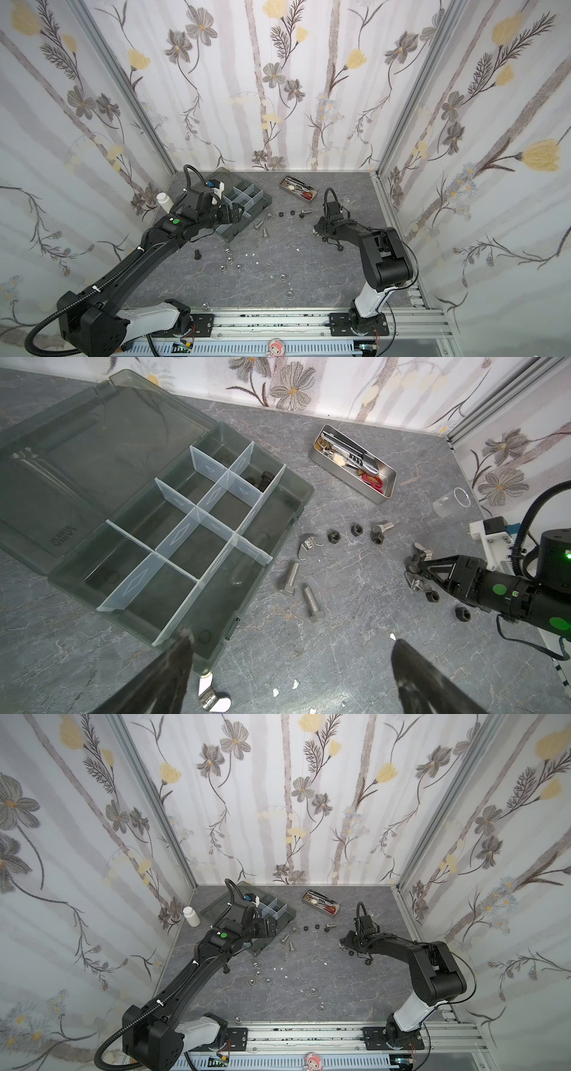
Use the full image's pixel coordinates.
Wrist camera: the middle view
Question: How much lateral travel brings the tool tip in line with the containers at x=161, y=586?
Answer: Left 0.178 m

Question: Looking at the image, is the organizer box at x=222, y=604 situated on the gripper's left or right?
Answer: Left

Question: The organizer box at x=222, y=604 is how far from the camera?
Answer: Around 0.291 m

